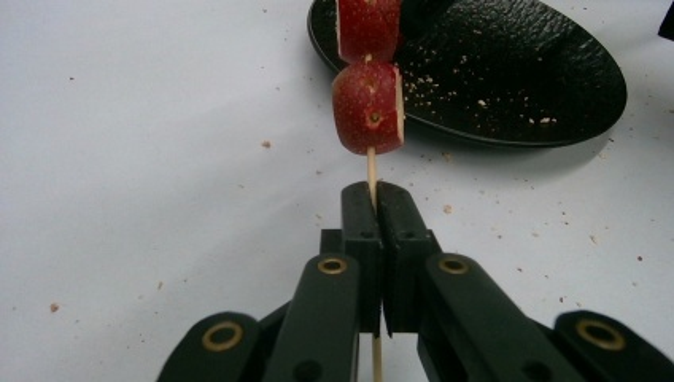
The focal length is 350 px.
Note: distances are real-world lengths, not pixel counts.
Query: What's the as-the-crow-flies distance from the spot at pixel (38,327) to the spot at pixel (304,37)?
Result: 21.9cm
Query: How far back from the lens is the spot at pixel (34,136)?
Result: 16.8cm
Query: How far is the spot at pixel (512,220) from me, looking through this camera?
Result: 16.7cm
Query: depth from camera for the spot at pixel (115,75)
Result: 20.2cm
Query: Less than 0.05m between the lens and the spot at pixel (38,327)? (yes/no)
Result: no
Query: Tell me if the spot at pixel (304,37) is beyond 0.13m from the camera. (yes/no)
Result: yes
